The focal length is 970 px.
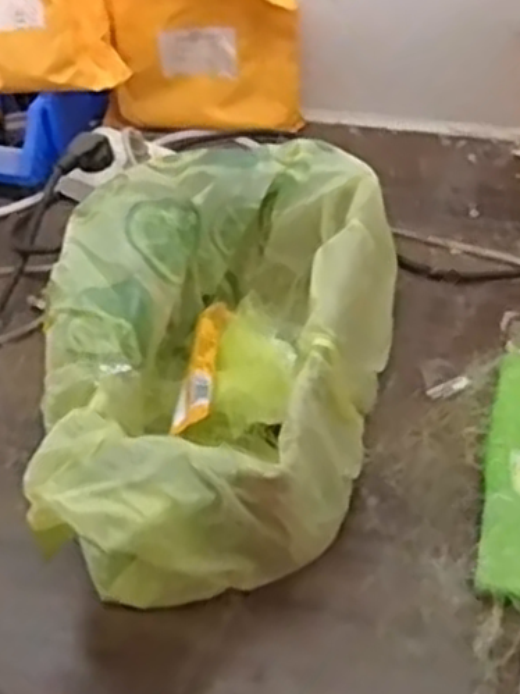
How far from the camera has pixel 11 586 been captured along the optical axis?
600 mm

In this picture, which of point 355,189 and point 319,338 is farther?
point 355,189

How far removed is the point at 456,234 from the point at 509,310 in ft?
0.303

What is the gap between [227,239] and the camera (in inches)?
25.58

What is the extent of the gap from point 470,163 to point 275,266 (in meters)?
0.271

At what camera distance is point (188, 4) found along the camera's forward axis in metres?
0.797

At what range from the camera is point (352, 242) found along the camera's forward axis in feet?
2.045

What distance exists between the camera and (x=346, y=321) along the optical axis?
59.8cm

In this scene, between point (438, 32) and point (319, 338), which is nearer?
point (319, 338)

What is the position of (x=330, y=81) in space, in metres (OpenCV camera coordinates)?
(0.064, -0.241, 0.862)

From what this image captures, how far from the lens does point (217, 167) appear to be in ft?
2.142

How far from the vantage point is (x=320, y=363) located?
564mm

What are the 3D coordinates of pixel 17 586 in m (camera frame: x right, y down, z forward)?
(-0.146, 0.142, 0.600)

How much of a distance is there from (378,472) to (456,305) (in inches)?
6.40

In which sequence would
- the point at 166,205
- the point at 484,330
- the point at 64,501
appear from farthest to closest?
the point at 484,330
the point at 166,205
the point at 64,501

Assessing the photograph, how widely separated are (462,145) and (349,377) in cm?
34.1

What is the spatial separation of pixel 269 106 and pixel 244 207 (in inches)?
10.04

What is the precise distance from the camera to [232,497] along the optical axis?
525mm

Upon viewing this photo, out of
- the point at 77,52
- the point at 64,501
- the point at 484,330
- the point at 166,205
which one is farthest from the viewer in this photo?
the point at 77,52

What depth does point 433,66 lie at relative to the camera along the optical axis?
2.712 feet

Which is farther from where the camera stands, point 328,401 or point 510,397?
point 510,397

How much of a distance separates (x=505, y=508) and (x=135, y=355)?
23.7 cm

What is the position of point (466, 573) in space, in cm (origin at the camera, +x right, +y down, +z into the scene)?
(11.8, 12.8, 56.7)
